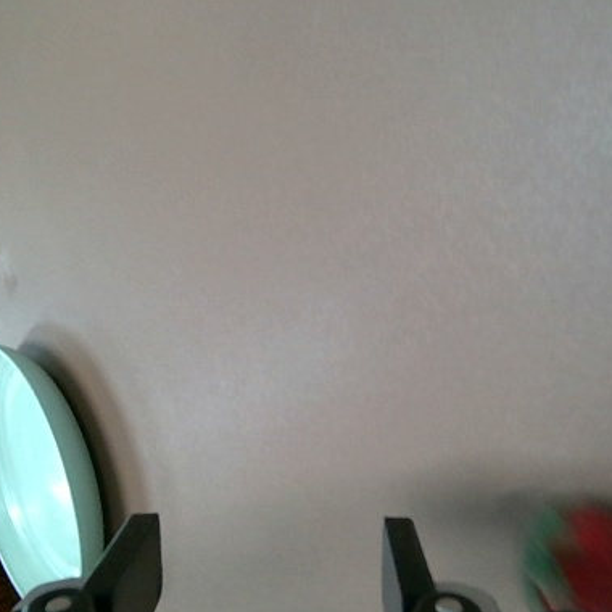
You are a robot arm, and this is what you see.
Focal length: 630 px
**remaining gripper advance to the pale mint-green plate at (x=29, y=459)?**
0.298 m

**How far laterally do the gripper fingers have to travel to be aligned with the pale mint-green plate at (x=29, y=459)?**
left by 0.201 m

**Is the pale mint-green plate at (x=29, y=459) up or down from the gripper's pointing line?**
down

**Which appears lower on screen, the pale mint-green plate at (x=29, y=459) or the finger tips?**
the finger tips

